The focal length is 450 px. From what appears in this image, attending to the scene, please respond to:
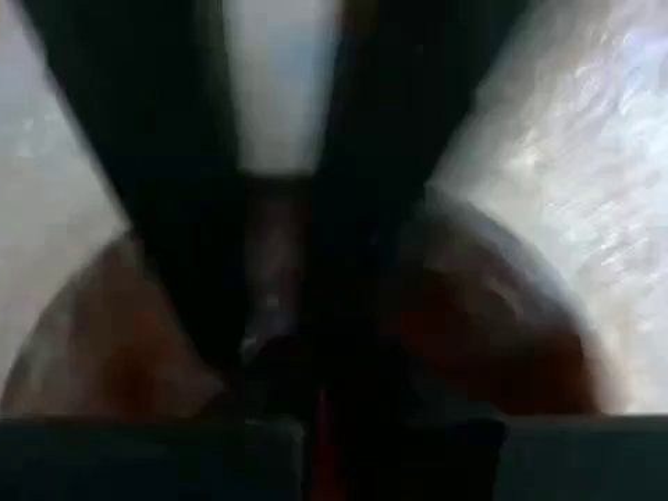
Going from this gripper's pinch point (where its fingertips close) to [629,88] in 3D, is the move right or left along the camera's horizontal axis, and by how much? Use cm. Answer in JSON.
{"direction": "right", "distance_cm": 9.7}

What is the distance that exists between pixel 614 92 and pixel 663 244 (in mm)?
57

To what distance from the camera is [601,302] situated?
0.551 feet

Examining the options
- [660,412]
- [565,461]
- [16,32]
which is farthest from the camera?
[660,412]

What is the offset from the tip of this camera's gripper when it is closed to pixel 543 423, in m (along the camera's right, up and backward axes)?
(0.017, 0.005, 0.072)

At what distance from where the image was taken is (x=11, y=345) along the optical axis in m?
0.140

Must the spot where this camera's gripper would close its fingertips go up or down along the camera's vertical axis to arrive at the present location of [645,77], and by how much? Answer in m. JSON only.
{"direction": "up", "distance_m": 0.076}

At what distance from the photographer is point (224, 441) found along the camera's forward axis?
0.111 ft

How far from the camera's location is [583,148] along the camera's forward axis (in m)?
0.159

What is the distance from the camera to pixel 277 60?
0.137 meters

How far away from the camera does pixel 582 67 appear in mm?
156

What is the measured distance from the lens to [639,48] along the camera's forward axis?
0.156 meters

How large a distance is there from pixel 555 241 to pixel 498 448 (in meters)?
0.140

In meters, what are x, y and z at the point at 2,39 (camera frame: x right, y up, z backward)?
(-0.100, 0.064, -0.125)

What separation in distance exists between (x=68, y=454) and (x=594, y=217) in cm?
17.3

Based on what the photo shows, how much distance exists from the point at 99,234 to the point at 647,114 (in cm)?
18.6

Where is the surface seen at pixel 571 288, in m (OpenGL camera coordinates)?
(0.081, -0.013, -0.164)

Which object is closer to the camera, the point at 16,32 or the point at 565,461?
the point at 565,461

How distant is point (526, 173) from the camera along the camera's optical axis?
157 millimetres

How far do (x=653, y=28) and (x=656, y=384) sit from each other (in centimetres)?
12.4

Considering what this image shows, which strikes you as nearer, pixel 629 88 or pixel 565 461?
pixel 565 461

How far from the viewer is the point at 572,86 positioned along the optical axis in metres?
0.156

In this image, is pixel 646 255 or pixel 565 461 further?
pixel 646 255

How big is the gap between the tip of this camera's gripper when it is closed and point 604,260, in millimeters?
111

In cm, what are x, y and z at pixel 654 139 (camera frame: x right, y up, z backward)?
(10.8, 3.8, -16.3)

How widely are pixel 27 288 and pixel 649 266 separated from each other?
0.216 m

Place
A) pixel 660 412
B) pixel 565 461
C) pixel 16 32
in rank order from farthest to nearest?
pixel 660 412, pixel 16 32, pixel 565 461
